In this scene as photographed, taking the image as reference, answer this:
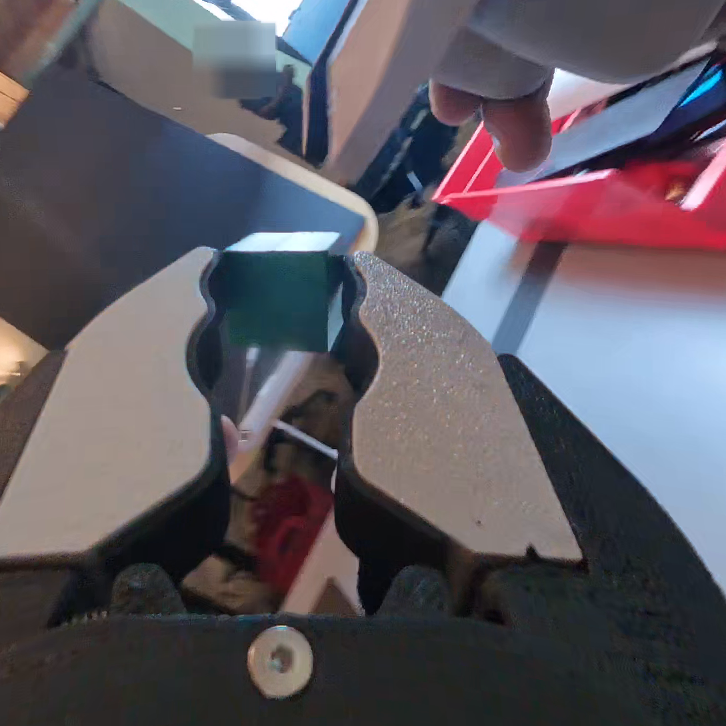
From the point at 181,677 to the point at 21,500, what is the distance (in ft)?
0.10

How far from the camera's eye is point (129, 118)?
552mm

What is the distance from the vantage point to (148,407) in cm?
7.9

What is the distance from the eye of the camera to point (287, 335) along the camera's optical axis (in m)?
0.13

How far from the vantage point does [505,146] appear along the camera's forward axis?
150 millimetres

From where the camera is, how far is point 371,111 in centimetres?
9.5

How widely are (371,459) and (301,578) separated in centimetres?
60.2

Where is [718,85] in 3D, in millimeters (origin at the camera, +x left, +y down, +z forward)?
(-233, -189, 379)

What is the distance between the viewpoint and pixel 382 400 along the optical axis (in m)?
0.09

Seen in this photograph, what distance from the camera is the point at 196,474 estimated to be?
2.82 inches

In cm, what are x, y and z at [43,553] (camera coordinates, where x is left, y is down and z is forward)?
(3.8, 2.2, 6.1)

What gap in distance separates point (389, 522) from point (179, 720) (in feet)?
0.11

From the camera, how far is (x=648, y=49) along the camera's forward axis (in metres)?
0.10

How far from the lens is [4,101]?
2218 millimetres

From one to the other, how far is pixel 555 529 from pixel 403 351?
3.6 centimetres

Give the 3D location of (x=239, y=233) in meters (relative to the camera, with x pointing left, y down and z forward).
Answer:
(0.133, -0.138, 0.537)
